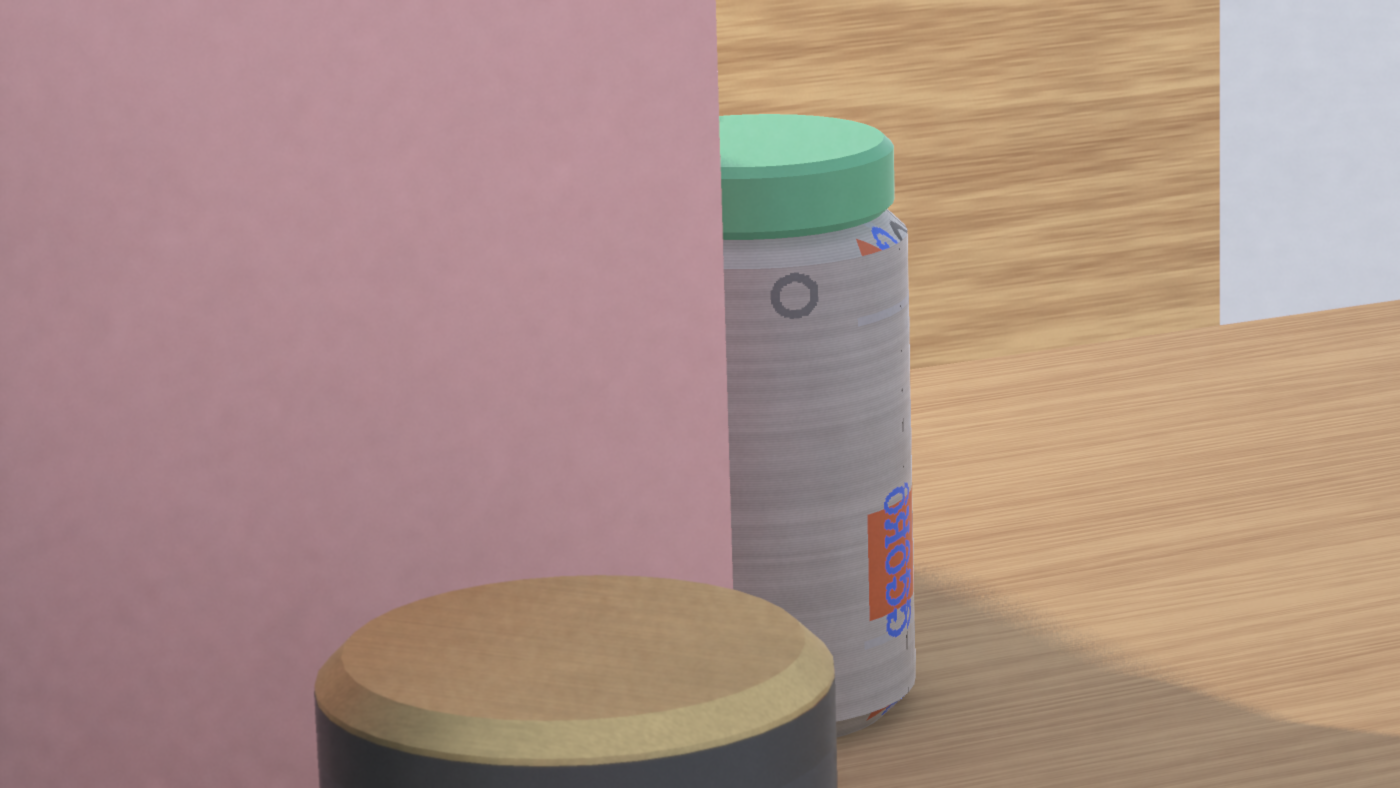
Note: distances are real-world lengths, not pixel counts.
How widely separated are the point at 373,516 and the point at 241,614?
0.088 feet

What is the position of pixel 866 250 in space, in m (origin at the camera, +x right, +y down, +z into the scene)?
(0.034, -0.029, 0.867)

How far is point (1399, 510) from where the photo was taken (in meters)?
1.042

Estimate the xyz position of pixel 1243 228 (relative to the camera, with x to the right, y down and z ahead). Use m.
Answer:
(0.579, -0.176, 4.546)

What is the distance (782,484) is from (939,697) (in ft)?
0.247

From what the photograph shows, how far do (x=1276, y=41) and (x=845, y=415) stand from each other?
4.820m

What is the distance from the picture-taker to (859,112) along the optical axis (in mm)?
1476

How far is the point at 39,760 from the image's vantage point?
671 mm

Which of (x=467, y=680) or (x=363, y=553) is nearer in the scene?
(x=467, y=680)

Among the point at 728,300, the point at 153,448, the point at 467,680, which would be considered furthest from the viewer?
the point at 728,300

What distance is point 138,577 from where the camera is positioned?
0.673m

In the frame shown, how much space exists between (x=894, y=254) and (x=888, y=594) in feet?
0.235

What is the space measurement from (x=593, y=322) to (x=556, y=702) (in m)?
0.133

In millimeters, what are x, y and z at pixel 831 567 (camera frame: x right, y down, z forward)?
(27, 36, 877)

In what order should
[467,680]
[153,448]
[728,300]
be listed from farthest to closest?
1. [728,300]
2. [153,448]
3. [467,680]

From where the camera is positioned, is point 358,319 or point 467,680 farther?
point 358,319

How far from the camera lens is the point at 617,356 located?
707 millimetres

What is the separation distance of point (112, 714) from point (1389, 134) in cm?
443.5

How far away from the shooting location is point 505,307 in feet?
2.279

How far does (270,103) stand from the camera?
2.187ft

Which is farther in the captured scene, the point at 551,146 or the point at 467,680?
the point at 551,146

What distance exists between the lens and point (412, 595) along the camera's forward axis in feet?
2.288

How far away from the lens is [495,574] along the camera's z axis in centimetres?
70.4
